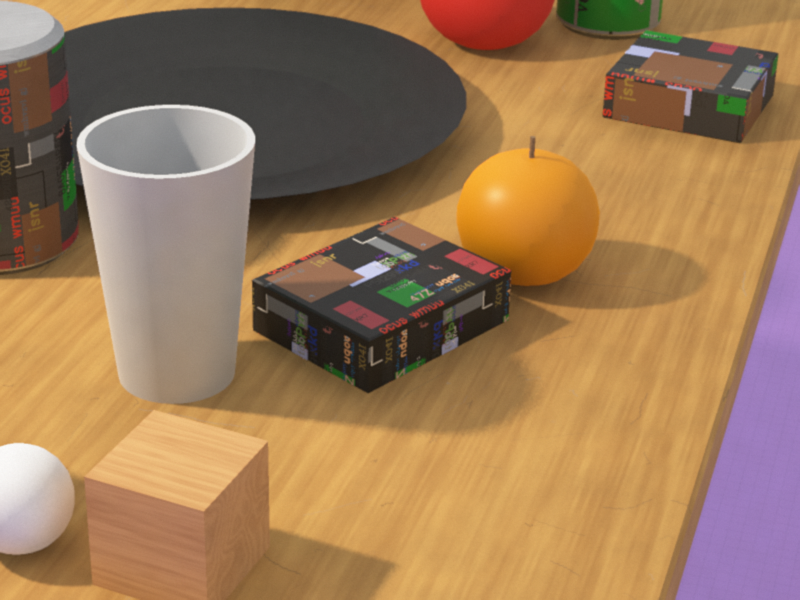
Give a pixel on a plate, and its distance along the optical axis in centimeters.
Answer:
(276,82), 103.8 centimeters

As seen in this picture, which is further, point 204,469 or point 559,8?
point 559,8

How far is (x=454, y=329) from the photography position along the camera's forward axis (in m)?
0.78

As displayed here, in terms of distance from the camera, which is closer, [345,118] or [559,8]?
[345,118]

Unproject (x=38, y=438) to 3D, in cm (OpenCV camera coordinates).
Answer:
(-14.4, 5.5, 72.2)

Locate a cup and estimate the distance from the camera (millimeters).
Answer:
(170, 243), 702 millimeters

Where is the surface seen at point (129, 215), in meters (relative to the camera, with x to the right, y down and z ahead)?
(-0.104, -0.033, 0.697)

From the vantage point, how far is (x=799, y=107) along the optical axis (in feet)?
3.39

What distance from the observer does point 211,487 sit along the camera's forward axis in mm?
616

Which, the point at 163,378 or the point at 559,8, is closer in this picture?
the point at 163,378

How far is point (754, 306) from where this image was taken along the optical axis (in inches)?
32.78

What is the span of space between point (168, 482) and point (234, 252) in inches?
5.26

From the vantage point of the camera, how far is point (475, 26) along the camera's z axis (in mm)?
1063

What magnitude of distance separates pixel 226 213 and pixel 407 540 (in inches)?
5.78

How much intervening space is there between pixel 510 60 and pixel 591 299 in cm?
29.3

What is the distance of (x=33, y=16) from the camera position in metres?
0.82

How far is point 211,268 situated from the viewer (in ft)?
2.35

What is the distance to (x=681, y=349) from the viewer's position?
2.605ft

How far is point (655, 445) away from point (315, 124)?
33.7 cm
